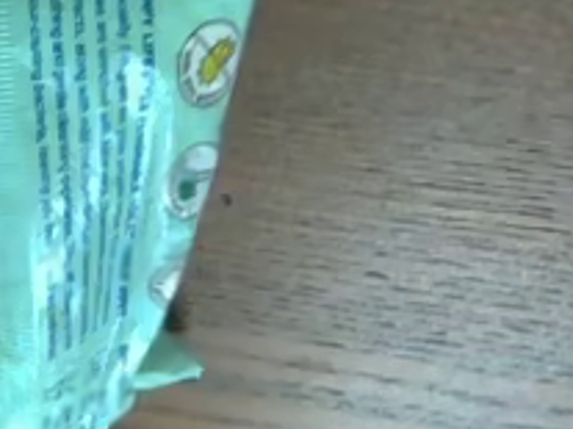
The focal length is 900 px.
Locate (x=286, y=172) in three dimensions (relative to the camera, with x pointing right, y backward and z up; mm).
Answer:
(-1, -180, 8)

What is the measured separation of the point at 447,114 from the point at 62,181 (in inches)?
4.23

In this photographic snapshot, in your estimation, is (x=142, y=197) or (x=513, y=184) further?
(x=513, y=184)

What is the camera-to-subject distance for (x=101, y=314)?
0.304 feet

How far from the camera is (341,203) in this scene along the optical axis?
18.5 centimetres

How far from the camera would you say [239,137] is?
0.174 metres

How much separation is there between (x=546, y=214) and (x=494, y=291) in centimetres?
2.0

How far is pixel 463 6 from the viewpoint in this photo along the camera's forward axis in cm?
16.7

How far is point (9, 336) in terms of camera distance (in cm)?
9.0

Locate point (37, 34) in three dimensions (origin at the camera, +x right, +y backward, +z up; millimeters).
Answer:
(-22, -76, 16)

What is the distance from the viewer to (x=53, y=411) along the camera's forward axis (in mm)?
98

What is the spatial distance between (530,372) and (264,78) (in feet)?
0.310

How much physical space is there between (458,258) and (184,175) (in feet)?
0.385

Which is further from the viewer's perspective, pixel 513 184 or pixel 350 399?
pixel 350 399

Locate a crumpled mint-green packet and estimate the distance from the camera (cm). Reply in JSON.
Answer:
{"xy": [6, 148], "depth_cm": 8.0}

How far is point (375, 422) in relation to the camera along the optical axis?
0.220m

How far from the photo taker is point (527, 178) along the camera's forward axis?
18.8 centimetres
